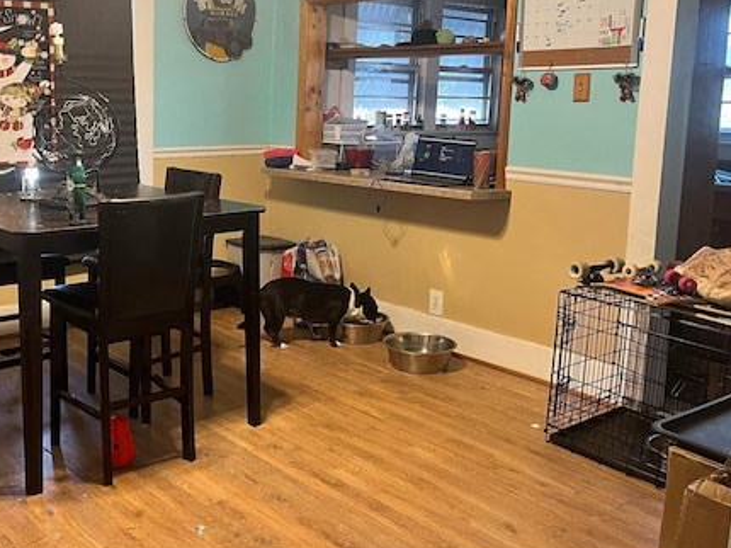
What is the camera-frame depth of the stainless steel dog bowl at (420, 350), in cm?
391.6
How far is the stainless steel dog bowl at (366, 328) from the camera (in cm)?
425.8
